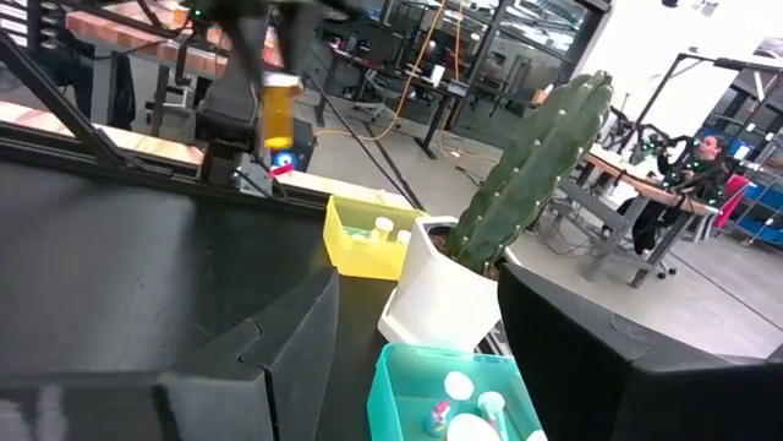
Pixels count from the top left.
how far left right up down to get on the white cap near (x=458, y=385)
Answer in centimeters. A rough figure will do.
5 to the right; 21 down
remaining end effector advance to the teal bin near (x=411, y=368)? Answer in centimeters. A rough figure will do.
22
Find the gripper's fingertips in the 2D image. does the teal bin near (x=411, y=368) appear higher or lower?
Lower.
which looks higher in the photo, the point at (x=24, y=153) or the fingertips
The point at (x=24, y=153).
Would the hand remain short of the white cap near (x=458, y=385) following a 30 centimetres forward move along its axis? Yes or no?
No.
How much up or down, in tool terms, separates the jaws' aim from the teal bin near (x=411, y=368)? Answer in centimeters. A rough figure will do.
22 down
